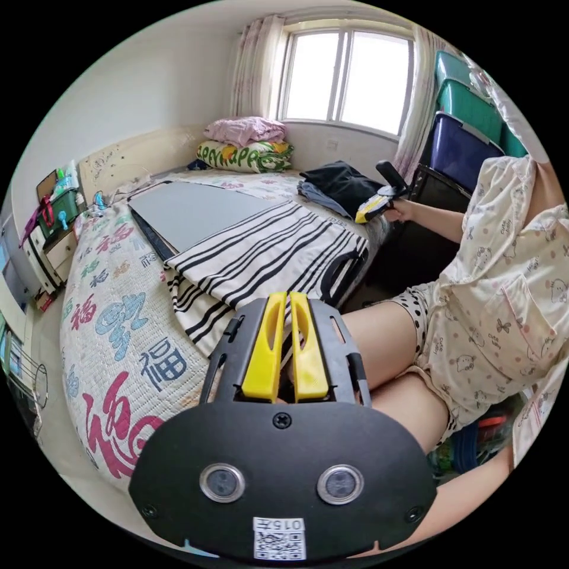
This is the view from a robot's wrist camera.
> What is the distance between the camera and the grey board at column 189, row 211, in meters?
0.689
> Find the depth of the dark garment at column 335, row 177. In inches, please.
32.3
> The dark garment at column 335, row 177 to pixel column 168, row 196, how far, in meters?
1.113
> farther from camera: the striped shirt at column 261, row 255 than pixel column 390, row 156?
No
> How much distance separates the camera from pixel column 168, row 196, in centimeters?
88.5
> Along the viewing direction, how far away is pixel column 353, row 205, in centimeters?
77.7
